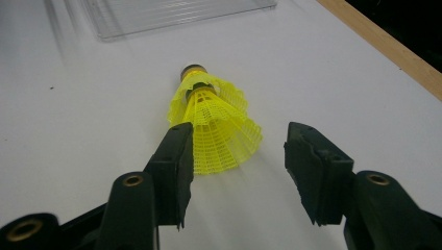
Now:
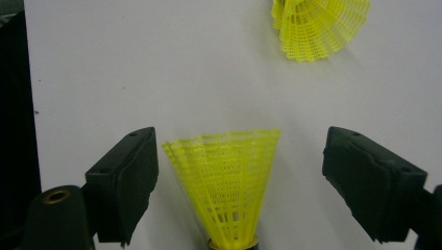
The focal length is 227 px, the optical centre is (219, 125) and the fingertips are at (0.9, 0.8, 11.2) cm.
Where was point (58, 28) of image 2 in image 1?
out of view
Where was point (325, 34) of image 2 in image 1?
[233, 143]
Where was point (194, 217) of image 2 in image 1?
out of view
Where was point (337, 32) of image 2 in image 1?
[243, 143]
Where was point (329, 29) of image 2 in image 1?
[236, 139]
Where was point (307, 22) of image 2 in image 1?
[214, 128]
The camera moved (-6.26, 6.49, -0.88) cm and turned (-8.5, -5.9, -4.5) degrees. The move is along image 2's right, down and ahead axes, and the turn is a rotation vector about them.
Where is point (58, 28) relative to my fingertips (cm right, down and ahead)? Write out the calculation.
Match in image 1: out of view, so can't triangulate
Estimated depth ≈ 18.0 cm
Right of the camera ≈ -12.9 cm
Down from the camera ≈ -7.8 cm
From the fingertips = (right, down, depth) - fingertips = (-12.9, -7.8, 18.0) - (0.9, 0.8, 11.2) = (-13.8, -8.6, 6.8) cm
Would closing now pinch that exact spot? no
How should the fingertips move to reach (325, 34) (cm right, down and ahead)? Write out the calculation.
Match in image 1: (233, 143)
Lens distortion: small
Without the rotation = (233, 143) rotated by (8.5, 5.9, 4.5) degrees = (257, 111)
Parallax in y = 111 - 34 = 77 px
Pixels from centre = 111 - 125 = -14 px
Depth = (focal length · move down - pixels from centre · move ahead) / parallax = (227 · 6.49 - (-14) · (-0.88)) / 77 = (1473.23 - 12.32) / 77 = 1460.91 / 77 = 19.0 cm
Right of the camera = (x - centre x) · depth / focal length = (325 - 219) · 19.0 / 227 = 8.9 cm
Down from the camera = (y - centre y) · depth / focal length = (34 - 125) · 19.0 / 227 = -7.6 cm
From the fingertips = (right, down, depth) - fingertips = (8.9, -7.6, 19.0) - (0.9, 0.8, 11.2) = (8.0, -8.4, 7.8) cm
Would closing now pinch that exact spot? no
